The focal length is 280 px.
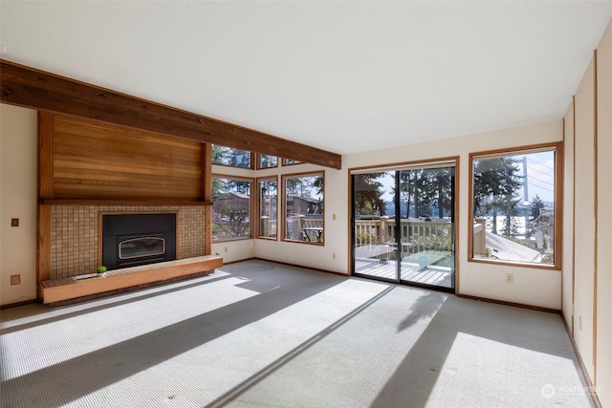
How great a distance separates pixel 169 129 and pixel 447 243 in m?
3.99

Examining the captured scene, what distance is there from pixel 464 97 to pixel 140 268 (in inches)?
191

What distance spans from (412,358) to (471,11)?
97.0 inches

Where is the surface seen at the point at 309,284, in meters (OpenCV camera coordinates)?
(0.05, 1.30, 4.59)

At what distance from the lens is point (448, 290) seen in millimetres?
4152

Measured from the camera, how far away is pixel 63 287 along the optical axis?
11.5 feet

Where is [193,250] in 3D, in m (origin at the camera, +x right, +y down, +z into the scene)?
(-2.10, 0.88, 5.29)

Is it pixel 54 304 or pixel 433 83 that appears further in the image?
pixel 54 304

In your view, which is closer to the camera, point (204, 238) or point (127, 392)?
point (127, 392)

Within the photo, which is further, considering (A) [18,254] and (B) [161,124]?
(A) [18,254]

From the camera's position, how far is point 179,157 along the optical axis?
5145mm

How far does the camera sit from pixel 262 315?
10.7 feet

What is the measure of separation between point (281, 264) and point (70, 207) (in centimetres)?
375

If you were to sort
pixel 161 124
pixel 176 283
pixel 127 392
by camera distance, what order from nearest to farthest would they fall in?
pixel 127 392 → pixel 161 124 → pixel 176 283

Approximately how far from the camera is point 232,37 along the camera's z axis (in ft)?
5.71

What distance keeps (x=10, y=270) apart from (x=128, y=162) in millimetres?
1978

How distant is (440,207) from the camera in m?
4.27

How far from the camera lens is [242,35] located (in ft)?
5.65

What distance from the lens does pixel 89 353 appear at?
95.7 inches

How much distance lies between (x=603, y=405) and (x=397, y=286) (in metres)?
2.84

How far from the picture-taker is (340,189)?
532cm

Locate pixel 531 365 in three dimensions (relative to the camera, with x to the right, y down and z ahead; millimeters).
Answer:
(1793, 1286, 2248)

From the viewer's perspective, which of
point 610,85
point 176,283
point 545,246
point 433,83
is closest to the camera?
point 610,85
